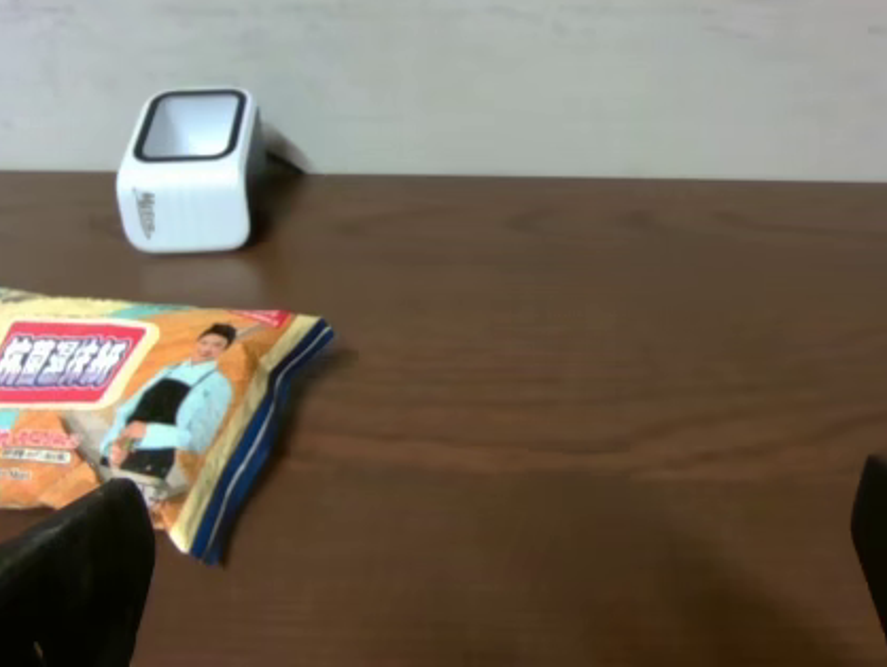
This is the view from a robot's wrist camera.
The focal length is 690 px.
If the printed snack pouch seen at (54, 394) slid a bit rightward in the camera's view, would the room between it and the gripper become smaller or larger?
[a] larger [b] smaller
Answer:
b
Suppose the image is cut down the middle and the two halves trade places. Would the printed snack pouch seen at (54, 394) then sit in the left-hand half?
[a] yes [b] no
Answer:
b
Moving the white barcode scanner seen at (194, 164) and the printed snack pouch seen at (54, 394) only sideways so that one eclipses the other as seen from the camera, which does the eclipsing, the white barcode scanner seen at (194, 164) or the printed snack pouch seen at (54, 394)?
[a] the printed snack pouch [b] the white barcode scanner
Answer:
a
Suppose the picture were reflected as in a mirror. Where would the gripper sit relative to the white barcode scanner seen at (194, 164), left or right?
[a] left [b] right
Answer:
a
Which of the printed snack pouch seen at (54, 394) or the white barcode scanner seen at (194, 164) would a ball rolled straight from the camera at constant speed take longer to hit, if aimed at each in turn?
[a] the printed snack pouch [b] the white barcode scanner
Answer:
b
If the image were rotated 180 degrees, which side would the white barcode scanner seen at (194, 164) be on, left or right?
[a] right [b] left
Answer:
a
